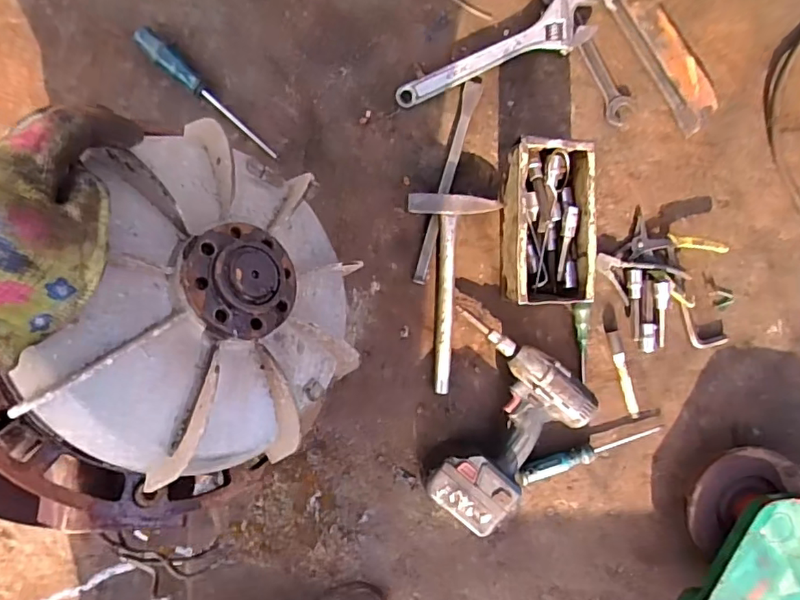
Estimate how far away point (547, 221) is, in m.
0.691
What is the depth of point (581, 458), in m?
0.768
